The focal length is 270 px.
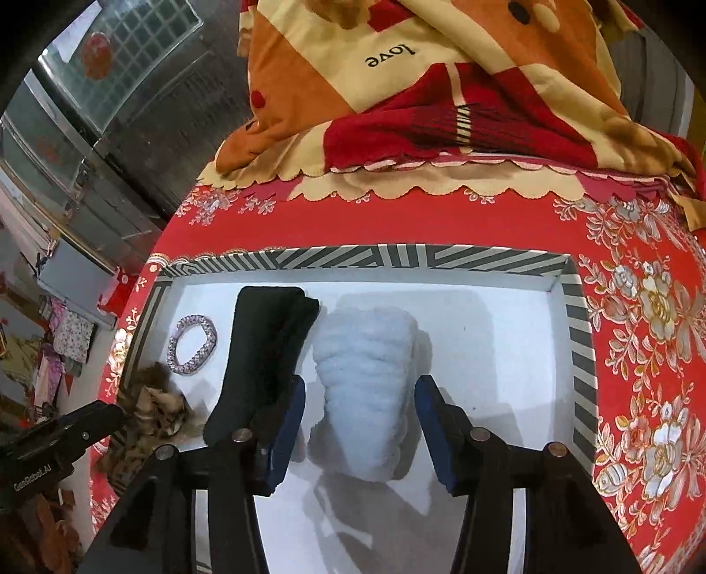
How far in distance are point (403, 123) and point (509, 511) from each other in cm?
28.3

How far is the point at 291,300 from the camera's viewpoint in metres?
0.166

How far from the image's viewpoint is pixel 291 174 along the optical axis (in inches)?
10.39

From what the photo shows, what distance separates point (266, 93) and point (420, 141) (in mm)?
217

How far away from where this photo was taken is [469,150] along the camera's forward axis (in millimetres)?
204

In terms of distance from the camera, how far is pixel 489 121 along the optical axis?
0.190 m

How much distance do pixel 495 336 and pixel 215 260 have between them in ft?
0.668

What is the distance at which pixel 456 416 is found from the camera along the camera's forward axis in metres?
0.087

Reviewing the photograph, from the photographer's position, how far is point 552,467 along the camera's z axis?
5.6cm

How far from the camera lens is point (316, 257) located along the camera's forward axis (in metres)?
0.164

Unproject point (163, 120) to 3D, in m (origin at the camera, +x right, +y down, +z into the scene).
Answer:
(-0.535, -0.537, 0.468)

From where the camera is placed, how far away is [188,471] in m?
0.060

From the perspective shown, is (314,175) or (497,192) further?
(314,175)

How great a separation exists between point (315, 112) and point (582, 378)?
1.141ft

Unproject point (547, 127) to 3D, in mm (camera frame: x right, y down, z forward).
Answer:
(190, -185, 171)

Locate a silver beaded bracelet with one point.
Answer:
(193, 343)

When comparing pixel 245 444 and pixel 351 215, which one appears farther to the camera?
pixel 351 215

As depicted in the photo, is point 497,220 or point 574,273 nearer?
point 574,273

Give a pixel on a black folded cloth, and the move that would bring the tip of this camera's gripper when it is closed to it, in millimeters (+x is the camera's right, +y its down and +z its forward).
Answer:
[264,353], offset (-53, -14, 19)
